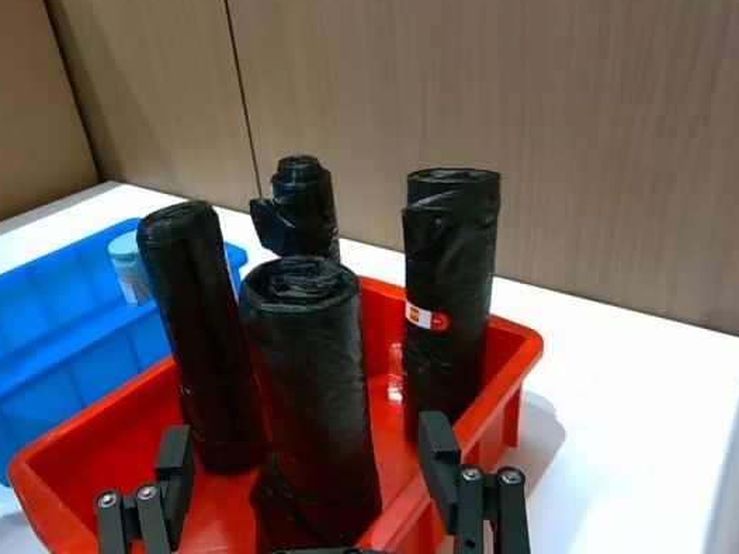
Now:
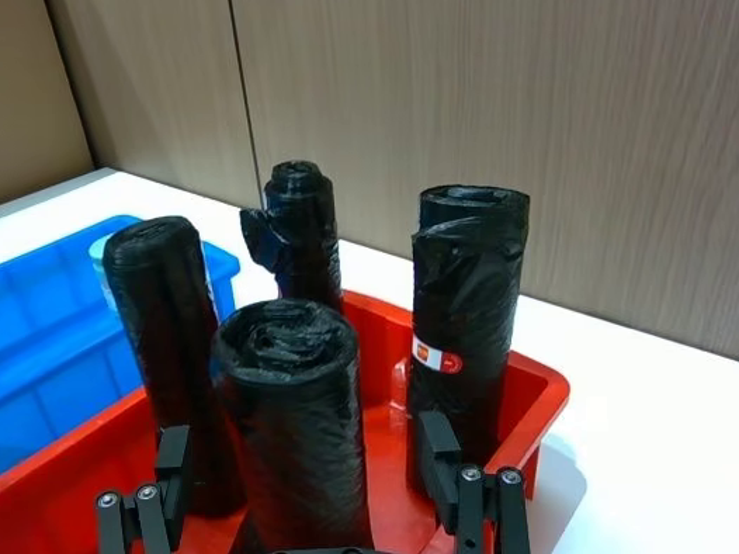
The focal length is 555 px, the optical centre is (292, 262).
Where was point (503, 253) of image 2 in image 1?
[479, 222]
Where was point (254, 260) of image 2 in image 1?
[263, 245]
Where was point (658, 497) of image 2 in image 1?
[627, 440]
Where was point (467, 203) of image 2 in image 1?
[447, 180]
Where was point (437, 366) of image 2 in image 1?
[428, 325]
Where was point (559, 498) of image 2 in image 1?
[540, 445]
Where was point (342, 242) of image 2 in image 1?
[339, 240]
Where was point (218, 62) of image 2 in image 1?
[219, 76]
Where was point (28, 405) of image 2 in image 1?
[62, 380]
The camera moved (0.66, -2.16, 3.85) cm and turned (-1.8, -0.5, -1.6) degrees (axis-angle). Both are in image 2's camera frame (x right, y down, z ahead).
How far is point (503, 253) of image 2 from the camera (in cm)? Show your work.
Same point in image 1: (479, 222)
Lens distortion: small
Without the rotation = (479, 222) rotated by (1.8, 0.5, 1.6) degrees = (486, 210)
Parallax in y = 210 − 253 = -43 px
Pixels from centre = 210 − 262 = -52 px
Depth = (focal length × move down − pixels from centre × move ahead) ÷ parallax = (555 × (-2.16) − (-52) × 3.85) ÷ (-43) = (-1198.8 − (-200.2)) ÷ (-43) = -998.6 ÷ (-43) = 23.2 cm
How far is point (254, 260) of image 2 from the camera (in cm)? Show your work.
Same point in image 1: (263, 245)
Lens distortion: small
Without the rotation = (263, 245) rotated by (1.8, 0.5, 1.6) degrees = (269, 227)
Parallax in y = 227 − 260 = -33 px
Pixels from centre = 227 − 262 = -35 px
Depth = (focal length × move down − pixels from centre × move ahead) ÷ parallax = (555 × (-2.16) − (-35) × 3.85) ÷ (-33) = (-1198.8 − (-134.75)) ÷ (-33) = -1064.05 ÷ (-33) = 32.2 cm
